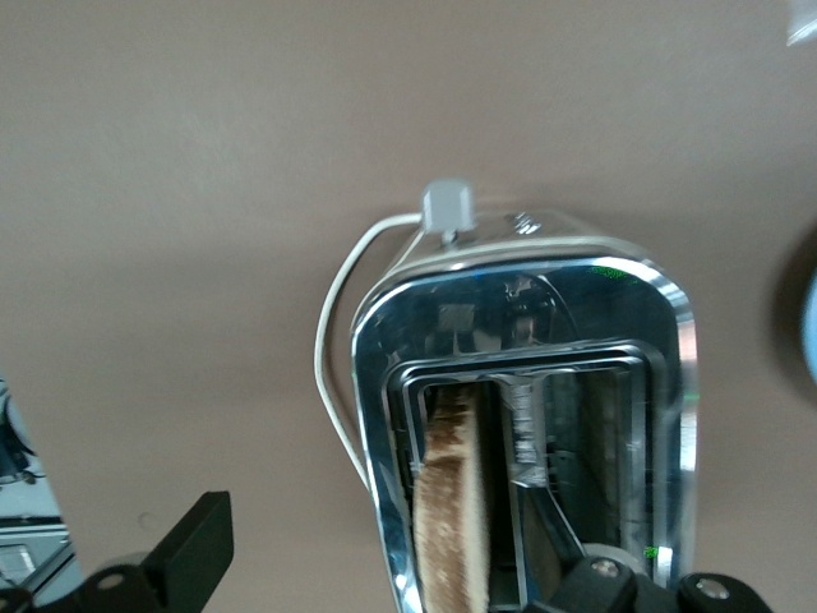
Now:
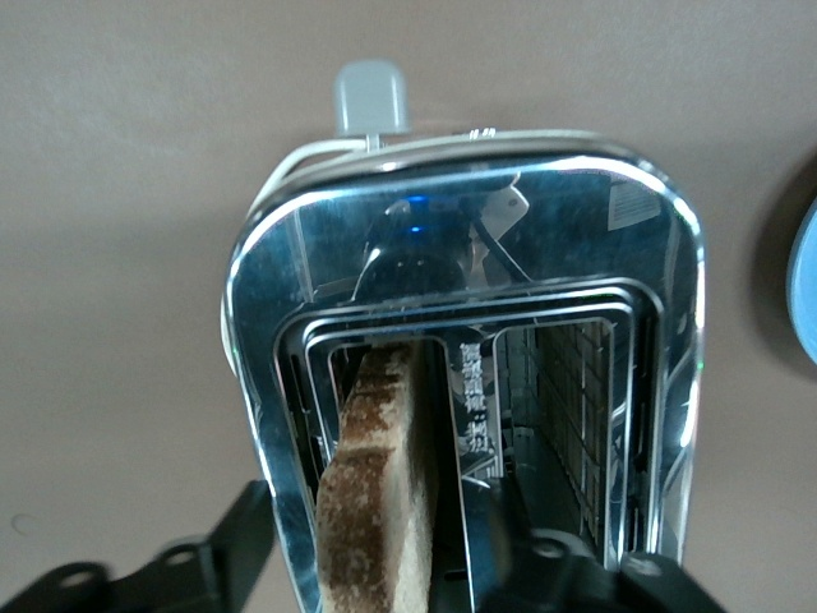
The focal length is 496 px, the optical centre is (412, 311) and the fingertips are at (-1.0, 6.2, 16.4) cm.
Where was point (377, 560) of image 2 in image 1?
[455, 530]
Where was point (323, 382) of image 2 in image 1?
[416, 409]
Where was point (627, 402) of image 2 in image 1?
[638, 430]
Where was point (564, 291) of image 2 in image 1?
[589, 348]
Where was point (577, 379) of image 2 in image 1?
[604, 412]
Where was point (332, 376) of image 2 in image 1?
[423, 405]
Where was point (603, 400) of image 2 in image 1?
[622, 428]
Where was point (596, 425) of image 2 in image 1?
[618, 449]
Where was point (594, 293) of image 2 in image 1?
[610, 349]
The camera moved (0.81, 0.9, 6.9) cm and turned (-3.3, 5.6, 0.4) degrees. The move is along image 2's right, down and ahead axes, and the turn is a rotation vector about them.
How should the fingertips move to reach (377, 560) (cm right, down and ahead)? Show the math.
Match in image 1: (455, 530)
Lens distortion: small
Without the rotation = (455, 530) rotated by (3.3, -5.6, -0.4) degrees = (407, 496)
Parallax in y = 496 − 560 = -64 px
Pixels from centre = 496 − 311 = 185 px
Depth = (focal length × move down − pixels from centre × move ahead) / parallax = (496 × 0.9 − 185 × 6.9) / (-64) = (446.4 − 1276.5) / (-64) = -830.1 / (-64) = 13.0 cm
Right of the camera = (x − centre x) × depth / focal length = (377 − 412) × 13.0 / 496 = -0.9 cm
Down from the camera = (y − centre y) × depth / focal length = (560 − 311) × 13.0 / 496 = 6.5 cm
Offset = (right, down, depth) − fingertips = (-0.9, 6.5, 13.0) − (-1.0, 6.2, 16.4) = (0.1, 0.3, -3.4) cm
Between the fingers? maybe
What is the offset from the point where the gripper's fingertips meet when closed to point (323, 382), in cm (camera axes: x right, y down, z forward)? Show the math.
Match in image 1: (416, 409)
Lens distortion: small
Without the rotation = (416, 409) rotated by (3.3, -5.6, -0.4) degrees = (368, 380)
Parallax in x = 368 − 323 = 45 px
Pixels from centre = 368 − 412 = -44 px
Depth = (focal length × move right − pixels from centre × move ahead) / parallax = (496 × 0.81 − (-44) × 6.9) / 45 = (401.76 − (-303.6)) / 45 = 705.36 / 45 = 15.7 cm
Right of the camera = (x − centre x) × depth / focal length = (323 − 412) × 15.7 / 496 = -2.8 cm
Down from the camera = (y − centre y) × depth / focal length = (382 − 311) × 15.7 / 496 = 2.2 cm
Offset = (right, down, depth) − fingertips = (-2.8, 2.2, 15.7) − (-1.0, 6.2, 16.4) = (-1.8, -4.0, -0.7) cm
Between the fingers? no
